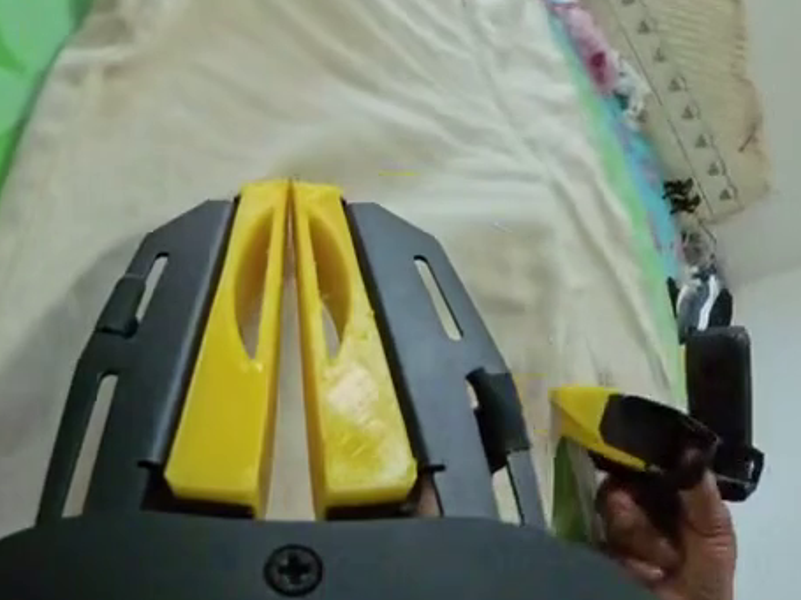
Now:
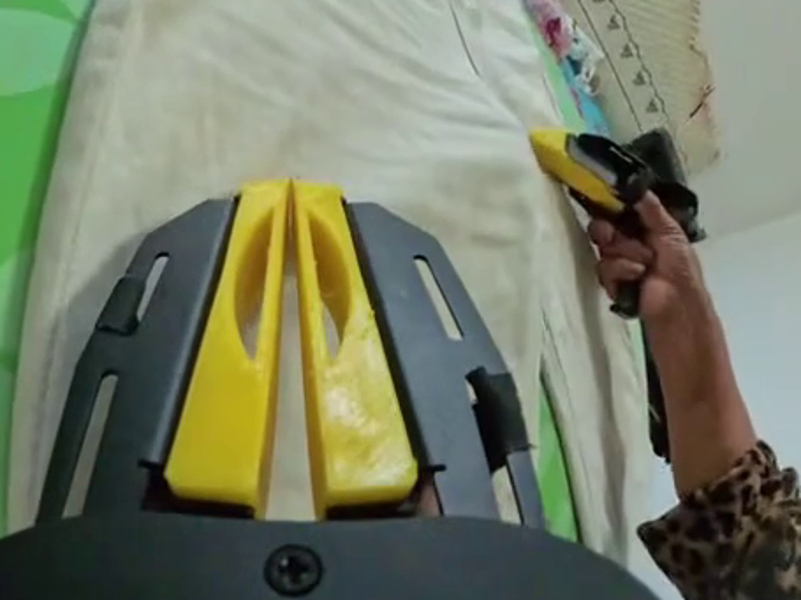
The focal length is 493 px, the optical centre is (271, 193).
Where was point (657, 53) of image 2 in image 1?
[704, 85]
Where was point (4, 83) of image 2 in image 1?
out of view
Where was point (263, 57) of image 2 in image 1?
[235, 104]
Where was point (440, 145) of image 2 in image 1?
[446, 196]
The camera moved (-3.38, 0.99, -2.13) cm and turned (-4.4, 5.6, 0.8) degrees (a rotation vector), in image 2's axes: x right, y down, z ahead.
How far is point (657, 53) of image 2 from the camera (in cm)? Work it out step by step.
In image 1: (704, 85)
Lens distortion: too large to triangulate
Estimated depth ≈ 239.3 cm
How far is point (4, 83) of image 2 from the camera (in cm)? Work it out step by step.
In image 1: out of view, so can't triangulate
Estimated depth ≈ 15.5 cm
